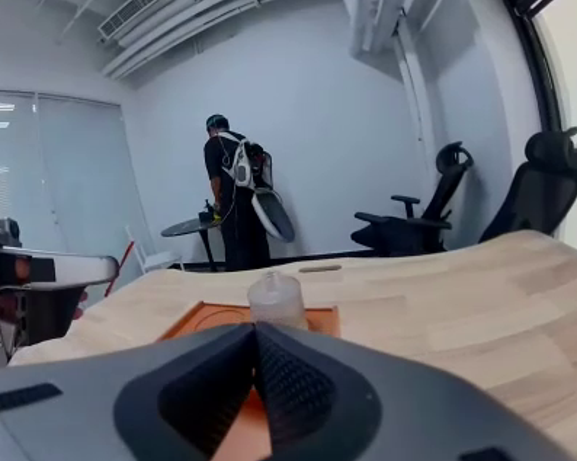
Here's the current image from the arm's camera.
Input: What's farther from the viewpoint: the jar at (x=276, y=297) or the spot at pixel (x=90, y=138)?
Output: It's the spot at pixel (x=90, y=138).
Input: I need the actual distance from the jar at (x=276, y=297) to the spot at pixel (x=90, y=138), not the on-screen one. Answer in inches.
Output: Close to 105.4 in.
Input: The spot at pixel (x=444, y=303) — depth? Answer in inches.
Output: About 14.6 in from the camera.
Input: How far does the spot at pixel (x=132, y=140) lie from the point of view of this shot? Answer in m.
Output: 2.137 m from the camera.
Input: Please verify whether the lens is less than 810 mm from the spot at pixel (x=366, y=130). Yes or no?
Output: no
